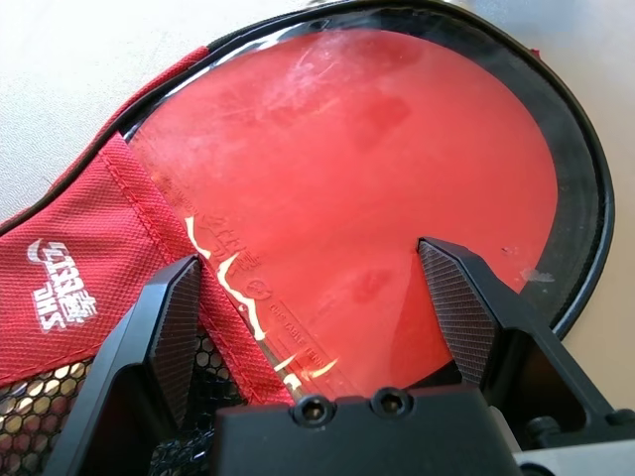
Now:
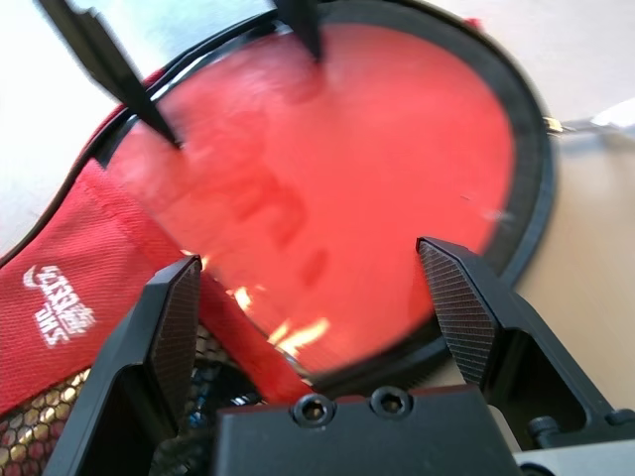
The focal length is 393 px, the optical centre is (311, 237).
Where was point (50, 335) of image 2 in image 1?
[46, 319]
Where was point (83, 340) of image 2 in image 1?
[81, 331]
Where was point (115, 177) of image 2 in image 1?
[140, 157]
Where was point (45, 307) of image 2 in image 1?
[45, 287]
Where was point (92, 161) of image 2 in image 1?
[119, 135]
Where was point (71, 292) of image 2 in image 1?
[77, 276]
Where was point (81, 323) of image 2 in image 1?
[82, 312]
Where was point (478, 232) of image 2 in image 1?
[518, 280]
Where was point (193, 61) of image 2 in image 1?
[243, 45]
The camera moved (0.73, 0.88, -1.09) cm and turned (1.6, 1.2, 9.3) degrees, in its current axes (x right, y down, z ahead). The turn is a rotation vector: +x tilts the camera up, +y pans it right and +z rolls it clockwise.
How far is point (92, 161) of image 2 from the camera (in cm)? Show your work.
In image 1: (119, 135)
Lens distortion: small
With the camera's turn undone = (119, 135) rotated by (-1.6, -1.2, -9.3) degrees = (97, 179)
Shift in y = 179 − 161 = 18 px
Pixels from centre = 179 − 237 = -58 px
Depth = (focal length × move down − pixels from centre × move ahead) / shift = (393 × 0.88 − (-58) × (-1.09)) / 18 = (345.84 − 63.22) / 18 = 282.62 / 18 = 15.7 cm
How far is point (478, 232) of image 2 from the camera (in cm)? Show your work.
In image 1: (518, 280)
Lens distortion: small
With the camera's turn undone = (518, 280) rotated by (-1.6, -1.2, -9.3) degrees = (513, 257)
Shift in x = 513 − 478 = 35 px
Pixels from centre = 513 − 311 = 202 px
Depth = (focal length × move right − pixels from centre × move ahead) / shift = (393 × 0.73 − 202 × (-1.09)) / 35 = (286.89 − (-220.18)) / 35 = 507.07 / 35 = 14.5 cm
